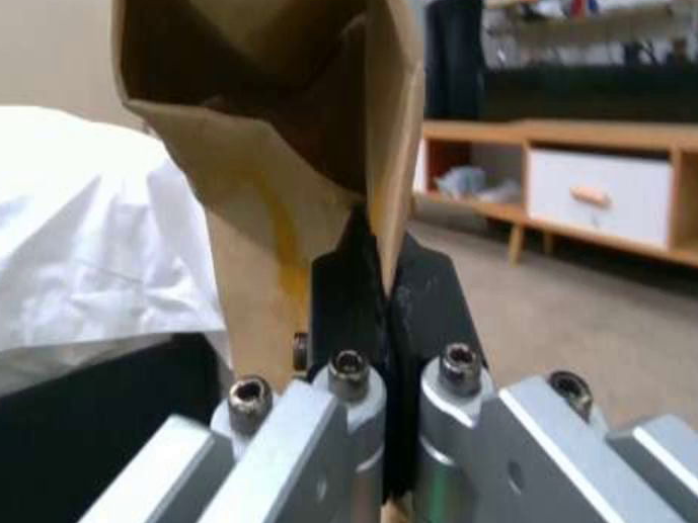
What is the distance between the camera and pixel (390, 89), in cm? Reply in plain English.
In this image, the depth of pixel (390, 89) is roughly 11.5 cm.
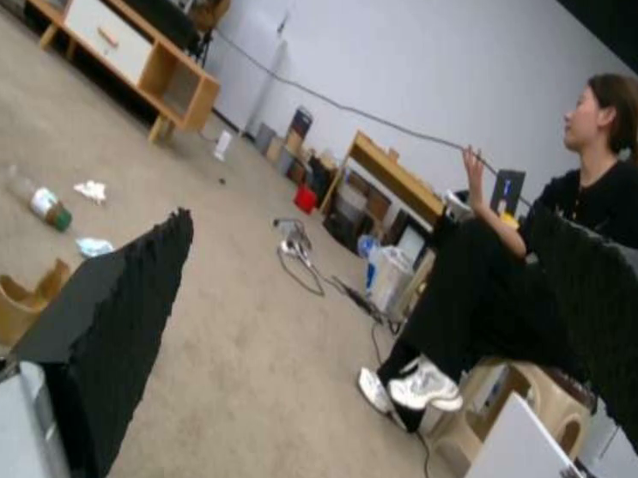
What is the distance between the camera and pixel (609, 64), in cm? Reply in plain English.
In this image, the depth of pixel (609, 64) is roughly 492.5 cm.
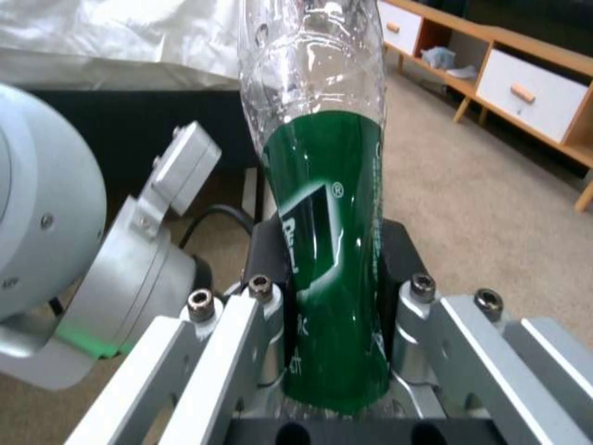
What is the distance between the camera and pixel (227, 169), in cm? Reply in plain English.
In this image, the depth of pixel (227, 169) is roughly 70.8 cm.
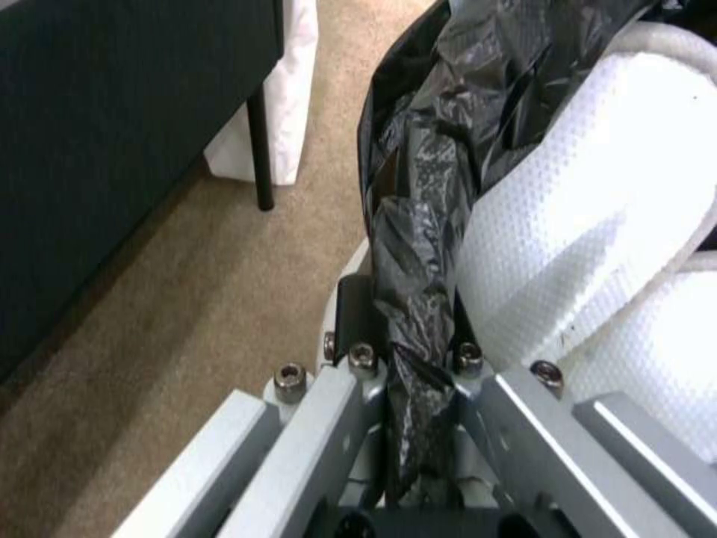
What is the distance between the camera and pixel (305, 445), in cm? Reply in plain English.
In this image, the depth of pixel (305, 445) is roughly 7.1 cm.
